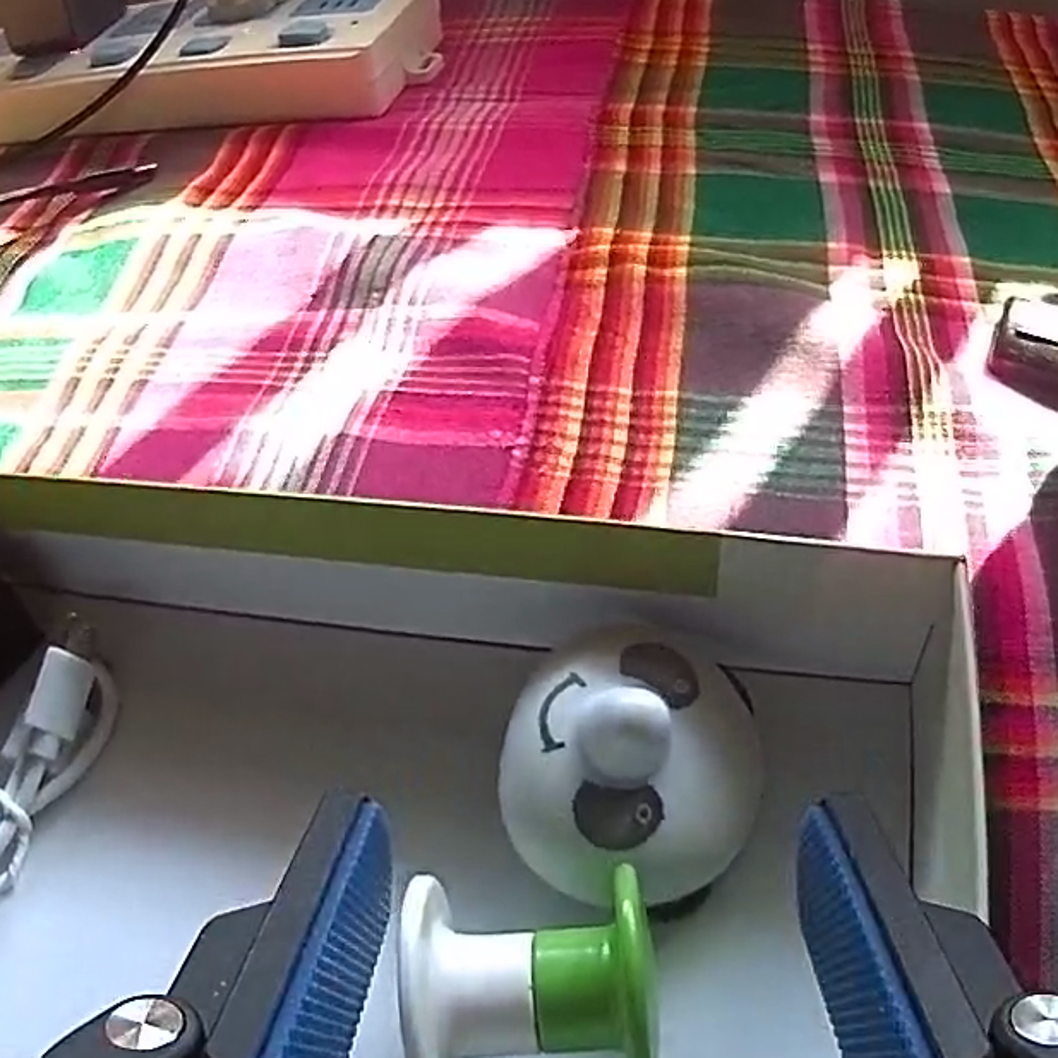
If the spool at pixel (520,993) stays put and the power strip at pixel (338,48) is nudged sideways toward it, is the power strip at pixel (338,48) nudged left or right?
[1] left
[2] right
2
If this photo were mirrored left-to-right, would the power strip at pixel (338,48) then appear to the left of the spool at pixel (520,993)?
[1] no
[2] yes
1
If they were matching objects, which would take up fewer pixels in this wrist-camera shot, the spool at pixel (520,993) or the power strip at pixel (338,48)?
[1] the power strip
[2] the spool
1
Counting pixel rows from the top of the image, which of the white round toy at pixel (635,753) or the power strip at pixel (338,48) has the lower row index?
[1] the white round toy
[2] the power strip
2
